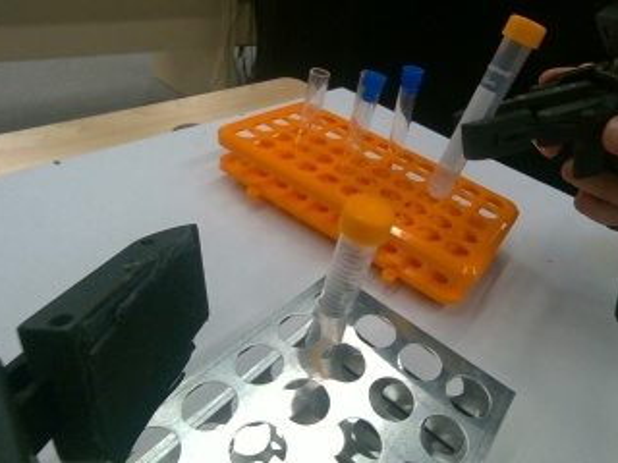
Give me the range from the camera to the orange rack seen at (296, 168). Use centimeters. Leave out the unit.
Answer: 32.6
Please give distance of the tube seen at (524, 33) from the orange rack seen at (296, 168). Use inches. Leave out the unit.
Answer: 7.2
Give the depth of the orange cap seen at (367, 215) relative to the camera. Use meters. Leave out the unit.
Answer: 0.161
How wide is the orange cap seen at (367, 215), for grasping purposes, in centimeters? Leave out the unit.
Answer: 2.1
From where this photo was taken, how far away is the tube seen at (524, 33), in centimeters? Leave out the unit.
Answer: 22.5
